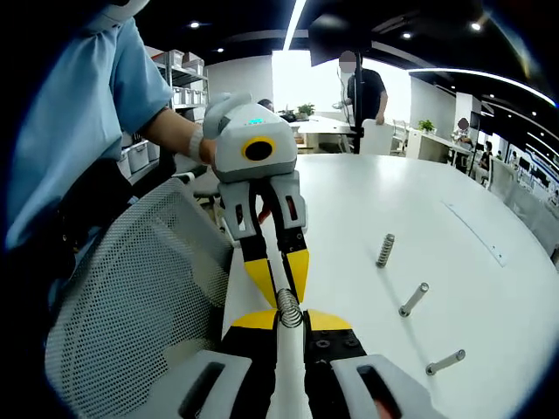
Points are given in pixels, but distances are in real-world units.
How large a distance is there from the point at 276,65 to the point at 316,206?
4628mm

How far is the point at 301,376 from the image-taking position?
0.141 metres

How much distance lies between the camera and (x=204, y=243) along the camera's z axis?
0.936 feet

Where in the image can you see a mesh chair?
(130,288)

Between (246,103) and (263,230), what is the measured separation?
242 millimetres

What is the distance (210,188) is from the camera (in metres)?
1.530

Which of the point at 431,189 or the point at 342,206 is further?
the point at 431,189

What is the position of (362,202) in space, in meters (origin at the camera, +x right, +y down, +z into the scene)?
(0.184, -0.045, 0.420)

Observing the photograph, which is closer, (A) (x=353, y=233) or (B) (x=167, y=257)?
(B) (x=167, y=257)

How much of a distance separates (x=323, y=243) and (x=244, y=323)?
9.55 inches

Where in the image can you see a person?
(362, 87)

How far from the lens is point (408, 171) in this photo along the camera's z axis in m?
0.622

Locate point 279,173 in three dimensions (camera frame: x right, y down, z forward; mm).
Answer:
(-7, -49, 185)

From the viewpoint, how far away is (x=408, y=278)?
0.763ft

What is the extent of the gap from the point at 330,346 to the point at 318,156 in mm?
766

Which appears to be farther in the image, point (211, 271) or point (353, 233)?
point (353, 233)

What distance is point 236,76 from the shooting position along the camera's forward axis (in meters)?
3.364

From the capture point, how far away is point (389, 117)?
3.528m

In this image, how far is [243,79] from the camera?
342.1 centimetres
